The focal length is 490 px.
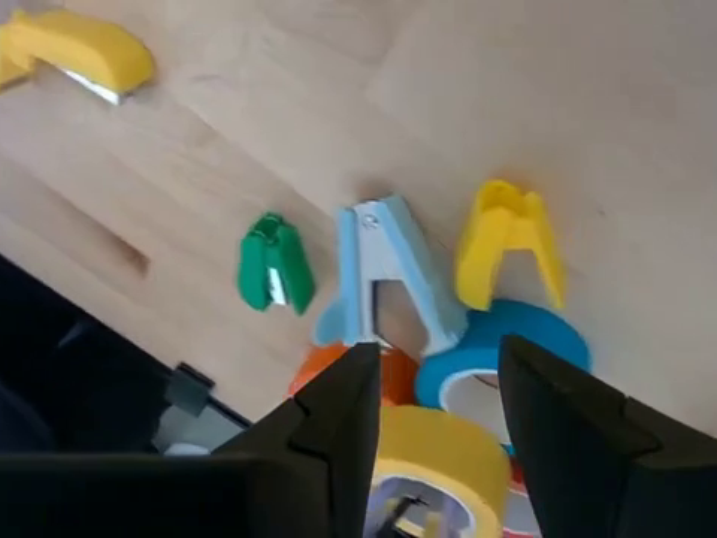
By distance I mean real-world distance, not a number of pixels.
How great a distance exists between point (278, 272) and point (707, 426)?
16.8 centimetres

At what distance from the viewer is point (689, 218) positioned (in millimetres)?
125

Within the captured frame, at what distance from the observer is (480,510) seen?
0.562ft

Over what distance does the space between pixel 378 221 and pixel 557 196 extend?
54 mm

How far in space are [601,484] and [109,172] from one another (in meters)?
0.214

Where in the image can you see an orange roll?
(309, 363)

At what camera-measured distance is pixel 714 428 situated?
16.6 cm

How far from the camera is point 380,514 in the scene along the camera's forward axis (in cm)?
19.1

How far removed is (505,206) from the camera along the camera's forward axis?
130mm

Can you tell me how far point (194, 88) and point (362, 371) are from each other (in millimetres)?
124

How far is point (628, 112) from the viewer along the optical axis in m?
0.115

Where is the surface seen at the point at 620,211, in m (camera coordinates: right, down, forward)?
(0.074, -0.016, 0.131)

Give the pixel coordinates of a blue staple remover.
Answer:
(383, 277)

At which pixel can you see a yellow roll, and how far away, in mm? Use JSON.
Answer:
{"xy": [433, 458], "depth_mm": 170}

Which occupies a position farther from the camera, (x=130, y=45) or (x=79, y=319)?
(x=79, y=319)

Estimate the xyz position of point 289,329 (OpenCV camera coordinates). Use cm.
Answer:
(-3.3, 2.9, 23.2)

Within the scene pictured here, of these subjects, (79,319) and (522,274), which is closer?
(522,274)

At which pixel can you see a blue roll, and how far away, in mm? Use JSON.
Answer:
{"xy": [484, 332], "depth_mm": 161}

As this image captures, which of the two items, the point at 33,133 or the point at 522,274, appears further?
the point at 33,133

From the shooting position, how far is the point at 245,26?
143 mm

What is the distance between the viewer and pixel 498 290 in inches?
6.59
